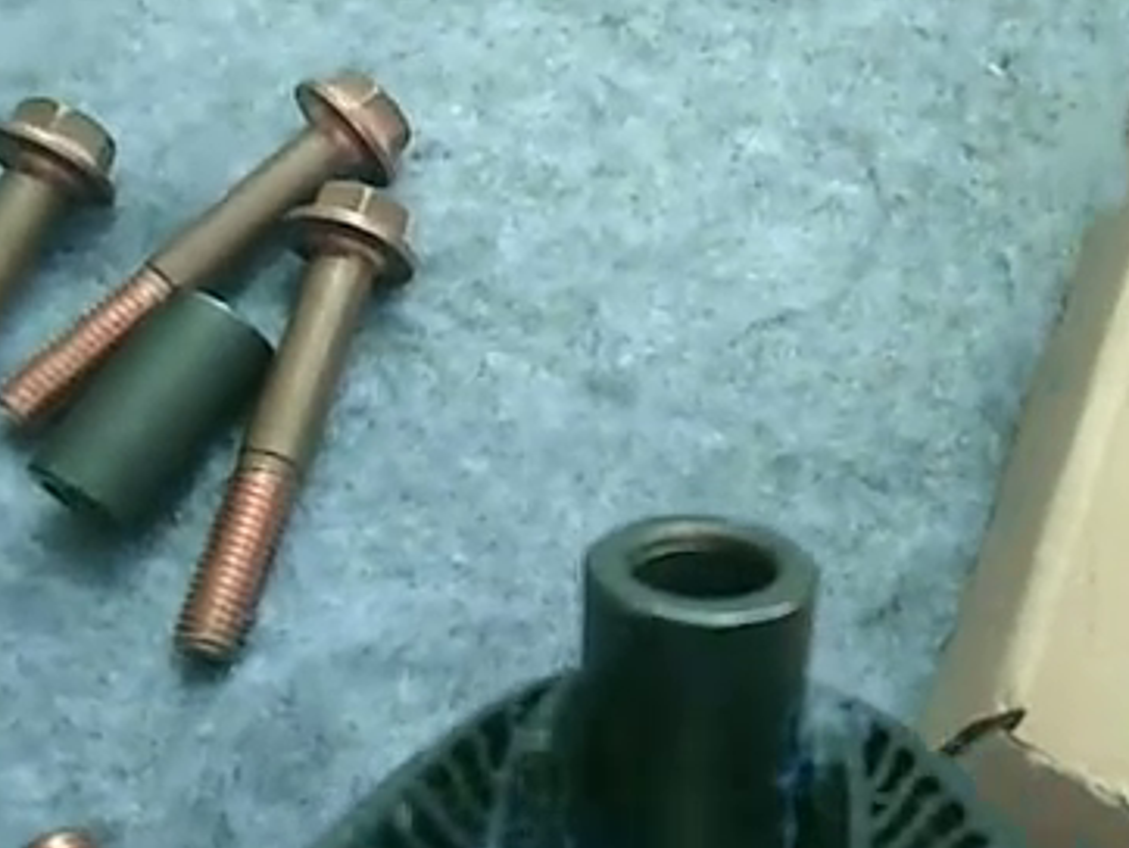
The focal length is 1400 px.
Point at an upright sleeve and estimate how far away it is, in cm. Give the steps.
Pixel: (697, 640)
Endpoints: (557, 738), (790, 763)
Size in pixels = sqrt((790 - 557)^2 + (763 - 738)^2) = 234 px
Physical size ≈ 1.9 cm
Depth = focal length * physical size / size in pixels = 1400 * 1.9 / 234 = 11.4 cm
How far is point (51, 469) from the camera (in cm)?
19.2
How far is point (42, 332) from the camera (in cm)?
21.5
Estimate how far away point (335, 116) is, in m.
0.220
